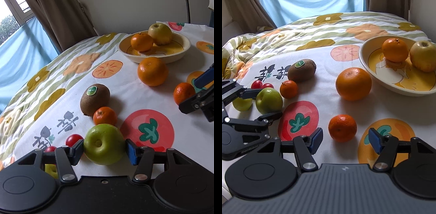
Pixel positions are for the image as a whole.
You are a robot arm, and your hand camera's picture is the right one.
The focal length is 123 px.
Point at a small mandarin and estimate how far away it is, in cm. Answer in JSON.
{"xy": [342, 128], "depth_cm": 13.6}
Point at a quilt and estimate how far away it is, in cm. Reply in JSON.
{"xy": [261, 41], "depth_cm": 83.5}
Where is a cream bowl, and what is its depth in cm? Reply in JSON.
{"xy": [397, 87], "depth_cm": 17.3}
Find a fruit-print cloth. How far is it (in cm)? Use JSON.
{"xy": [401, 107], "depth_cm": 19.3}
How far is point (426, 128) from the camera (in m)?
0.166
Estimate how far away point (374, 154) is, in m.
0.156
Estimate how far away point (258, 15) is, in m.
0.971
